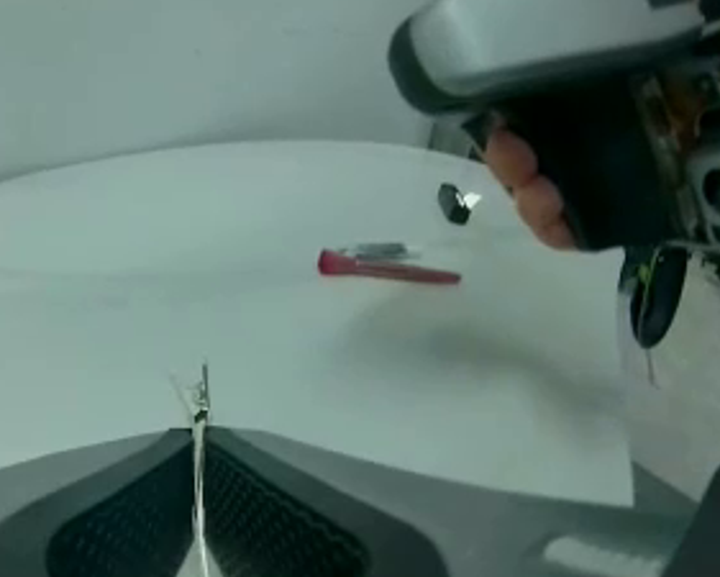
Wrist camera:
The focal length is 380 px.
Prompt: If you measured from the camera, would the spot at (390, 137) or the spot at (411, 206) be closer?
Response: the spot at (411, 206)

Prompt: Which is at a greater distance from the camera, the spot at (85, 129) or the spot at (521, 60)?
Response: the spot at (85, 129)

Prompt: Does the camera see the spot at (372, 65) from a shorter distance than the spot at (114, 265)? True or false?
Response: false

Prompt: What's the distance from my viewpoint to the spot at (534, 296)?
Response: 0.342m

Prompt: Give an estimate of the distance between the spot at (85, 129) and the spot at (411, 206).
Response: 0.379m

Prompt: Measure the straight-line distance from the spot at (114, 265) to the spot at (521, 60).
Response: 0.247m

